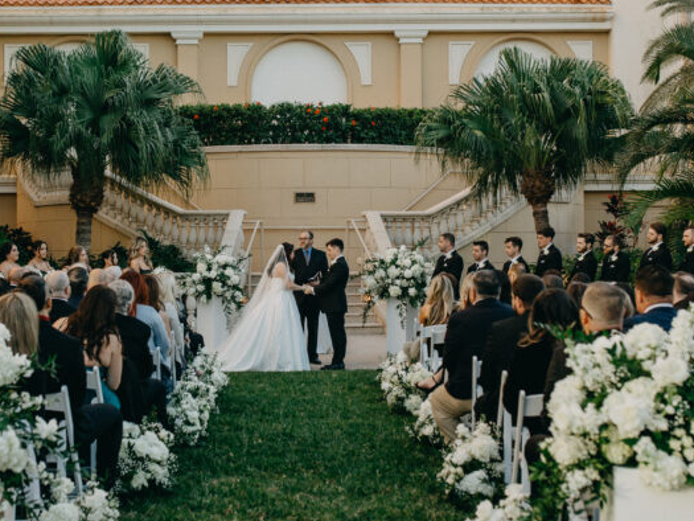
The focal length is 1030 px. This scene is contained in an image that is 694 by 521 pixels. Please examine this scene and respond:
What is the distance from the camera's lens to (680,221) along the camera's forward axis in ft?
50.6

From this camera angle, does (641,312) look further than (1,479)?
Yes

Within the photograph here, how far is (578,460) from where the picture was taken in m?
4.80

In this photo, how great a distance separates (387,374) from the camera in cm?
1165

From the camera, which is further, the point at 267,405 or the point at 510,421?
the point at 267,405

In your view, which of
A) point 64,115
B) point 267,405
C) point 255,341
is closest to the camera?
point 267,405

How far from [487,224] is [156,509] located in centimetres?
1621

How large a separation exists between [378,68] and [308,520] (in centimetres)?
2173

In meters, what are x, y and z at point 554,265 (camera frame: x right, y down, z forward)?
(3.13, 0.07, 15.81)

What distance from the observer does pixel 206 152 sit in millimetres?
24119

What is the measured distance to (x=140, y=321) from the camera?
842 cm

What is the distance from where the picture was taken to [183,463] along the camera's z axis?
8826 mm

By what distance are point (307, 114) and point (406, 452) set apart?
15.8 metres

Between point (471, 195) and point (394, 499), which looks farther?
point (471, 195)

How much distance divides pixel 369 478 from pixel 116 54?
43.6 feet

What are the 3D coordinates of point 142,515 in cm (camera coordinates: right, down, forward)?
(-142, 176, 712)

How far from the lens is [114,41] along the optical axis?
1954 cm

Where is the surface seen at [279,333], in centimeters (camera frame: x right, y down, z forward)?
(-102, 110, 1547)

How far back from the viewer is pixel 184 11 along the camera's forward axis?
26.7 metres

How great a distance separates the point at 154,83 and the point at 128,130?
4.20ft

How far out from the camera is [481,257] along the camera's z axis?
15561mm

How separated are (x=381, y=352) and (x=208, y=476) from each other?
360 inches

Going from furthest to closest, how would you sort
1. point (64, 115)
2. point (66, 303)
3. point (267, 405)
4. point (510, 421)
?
1. point (64, 115)
2. point (267, 405)
3. point (66, 303)
4. point (510, 421)
